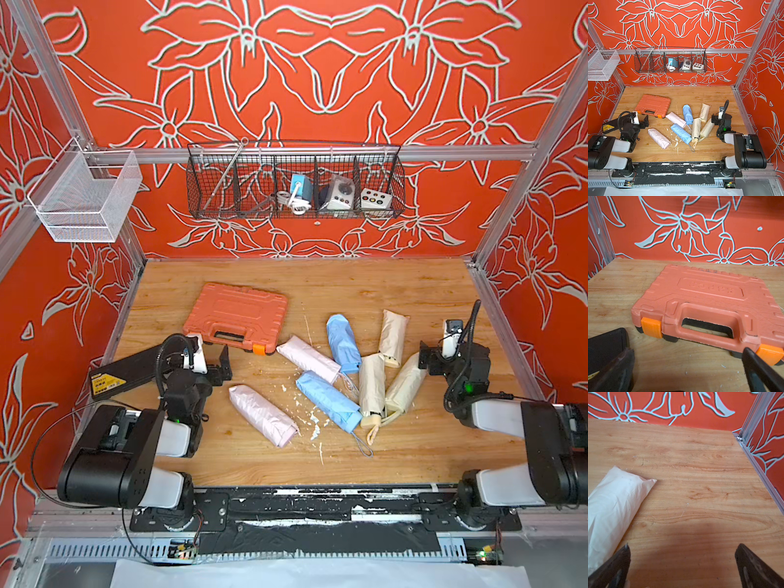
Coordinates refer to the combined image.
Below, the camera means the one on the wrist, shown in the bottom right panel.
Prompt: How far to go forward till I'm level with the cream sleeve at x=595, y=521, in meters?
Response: Looks like 0.035 meters.

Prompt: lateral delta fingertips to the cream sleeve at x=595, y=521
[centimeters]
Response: Maybe 10.4 centimeters to the left.

